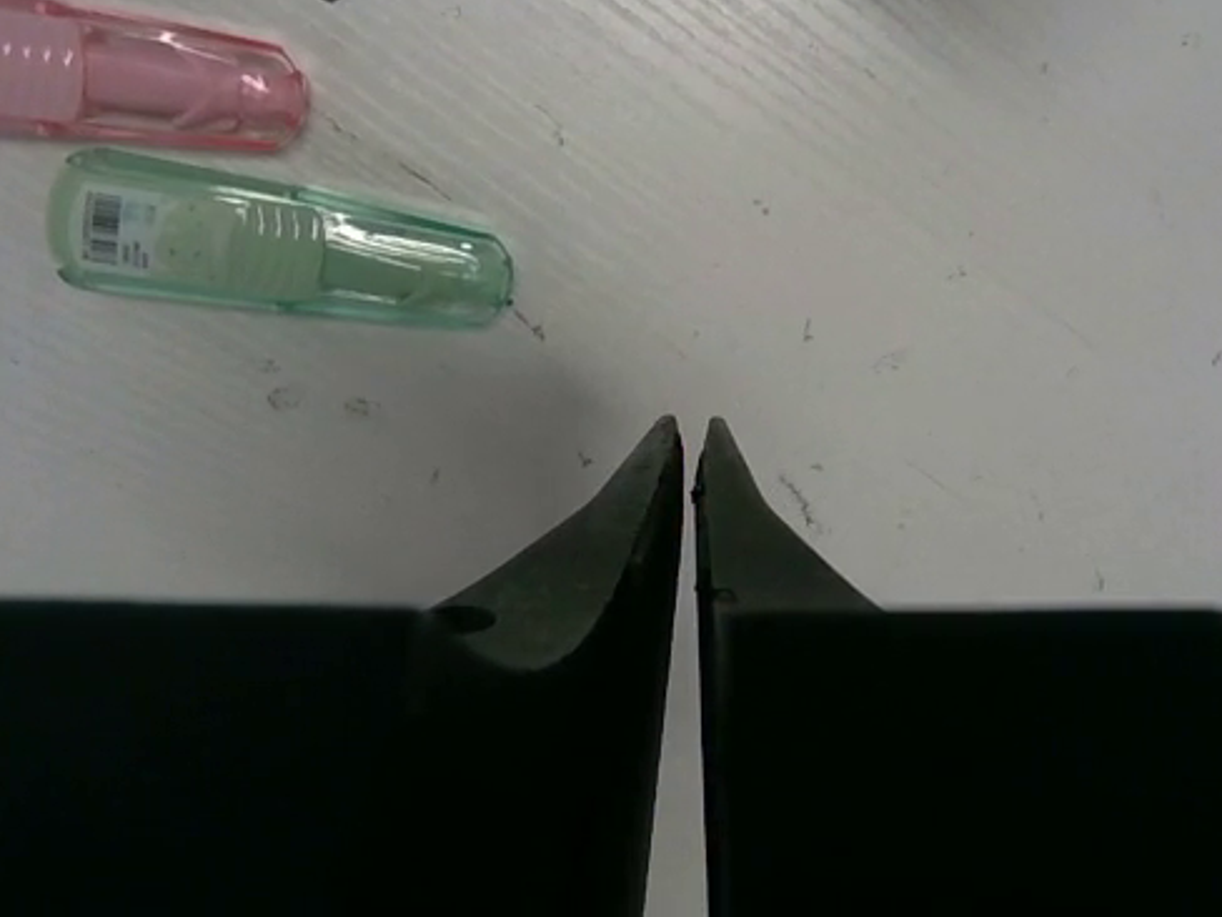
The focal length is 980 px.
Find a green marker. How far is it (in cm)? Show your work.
Location: (138, 226)
Endpoints: (270, 306), (290, 187)
Size in the image = √((290 - 270)² + (306 - 187)²) = 121 px
True size ≈ 2.4 cm
Depth = focal length · true size / size in the image = 980 · 2.4 / 121 = 19.4 cm
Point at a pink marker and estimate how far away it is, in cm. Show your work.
Location: (21, 66)
Endpoints: (111, 139), (121, 17)
Size in the image = √((121 - 111)² + (139 - 17)²) = 122 px
True size ≈ 2.3 cm
Depth = focal length · true size / size in the image = 980 · 2.3 / 122 = 18.5 cm
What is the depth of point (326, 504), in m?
0.22
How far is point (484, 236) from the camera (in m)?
0.20
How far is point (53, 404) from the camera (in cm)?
20.0
